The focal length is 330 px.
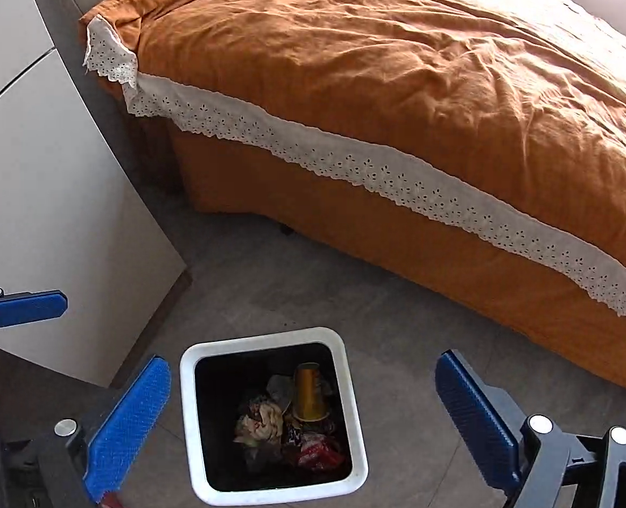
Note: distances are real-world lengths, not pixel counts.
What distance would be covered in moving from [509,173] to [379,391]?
19.23 inches

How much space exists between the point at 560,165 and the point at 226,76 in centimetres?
42.4

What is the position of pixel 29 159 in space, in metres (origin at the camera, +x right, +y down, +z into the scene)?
(-0.326, -0.114, 0.267)

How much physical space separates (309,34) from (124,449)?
0.452 metres

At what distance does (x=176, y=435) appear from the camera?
1.892ft

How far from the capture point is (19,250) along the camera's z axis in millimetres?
292

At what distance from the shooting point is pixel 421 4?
45.5cm

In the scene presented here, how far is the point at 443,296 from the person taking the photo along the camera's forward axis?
0.716 metres

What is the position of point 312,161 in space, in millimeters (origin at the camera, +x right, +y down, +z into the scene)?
(0, -126, 441)

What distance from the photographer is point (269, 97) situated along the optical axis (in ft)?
1.262

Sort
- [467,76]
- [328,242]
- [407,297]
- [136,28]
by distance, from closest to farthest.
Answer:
[467,76] → [136,28] → [328,242] → [407,297]

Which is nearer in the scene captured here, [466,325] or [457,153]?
[457,153]

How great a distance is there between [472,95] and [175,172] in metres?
0.671

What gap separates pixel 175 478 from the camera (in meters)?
0.526

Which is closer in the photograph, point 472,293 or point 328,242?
point 472,293

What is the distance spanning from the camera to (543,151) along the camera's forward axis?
283mm

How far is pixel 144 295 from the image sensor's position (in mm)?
580

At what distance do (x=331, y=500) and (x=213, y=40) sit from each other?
31.80 inches

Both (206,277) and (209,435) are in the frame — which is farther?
(206,277)

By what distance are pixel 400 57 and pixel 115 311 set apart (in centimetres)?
59.8

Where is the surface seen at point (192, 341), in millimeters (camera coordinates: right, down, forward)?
(-265, 192, 683)

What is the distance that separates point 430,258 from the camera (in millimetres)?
516

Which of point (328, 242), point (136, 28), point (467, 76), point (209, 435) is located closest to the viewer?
point (467, 76)
